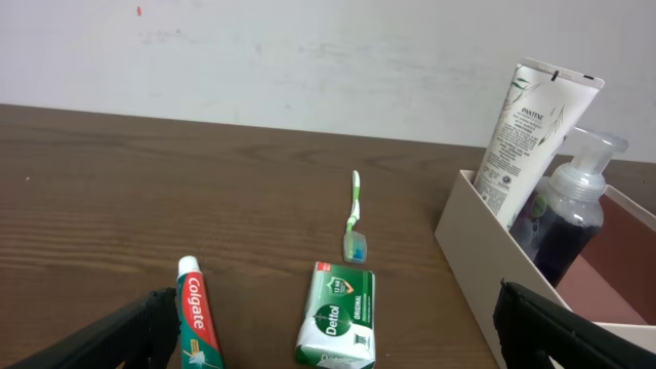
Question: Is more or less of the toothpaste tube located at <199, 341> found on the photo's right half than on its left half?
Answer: less

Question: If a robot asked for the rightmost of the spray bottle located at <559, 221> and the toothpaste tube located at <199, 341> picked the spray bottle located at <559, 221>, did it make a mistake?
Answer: no

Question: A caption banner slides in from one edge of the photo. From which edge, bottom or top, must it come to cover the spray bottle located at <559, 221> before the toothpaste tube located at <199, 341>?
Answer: top

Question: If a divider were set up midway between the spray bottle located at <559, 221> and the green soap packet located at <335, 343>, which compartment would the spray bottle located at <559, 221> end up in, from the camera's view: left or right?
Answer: right

